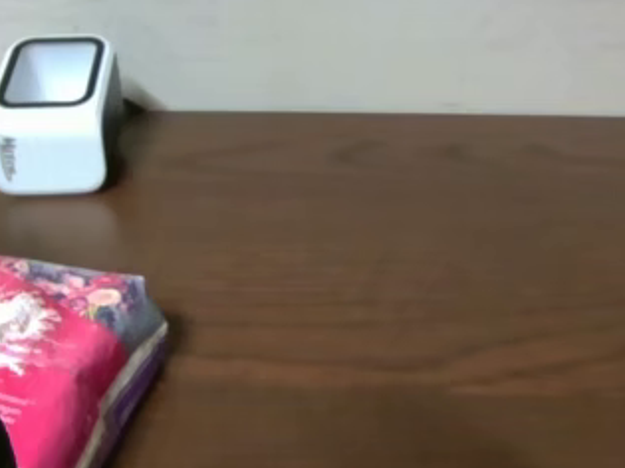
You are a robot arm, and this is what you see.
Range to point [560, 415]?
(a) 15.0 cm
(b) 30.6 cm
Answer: b
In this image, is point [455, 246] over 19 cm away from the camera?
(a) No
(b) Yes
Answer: b
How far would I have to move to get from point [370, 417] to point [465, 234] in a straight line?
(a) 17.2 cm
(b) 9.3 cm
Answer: a
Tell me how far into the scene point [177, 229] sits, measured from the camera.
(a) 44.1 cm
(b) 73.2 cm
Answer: a
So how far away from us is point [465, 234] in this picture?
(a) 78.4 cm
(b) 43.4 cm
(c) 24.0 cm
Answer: b
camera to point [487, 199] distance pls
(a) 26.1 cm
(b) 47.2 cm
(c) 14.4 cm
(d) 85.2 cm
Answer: b
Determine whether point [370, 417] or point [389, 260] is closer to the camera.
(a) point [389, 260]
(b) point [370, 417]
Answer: b
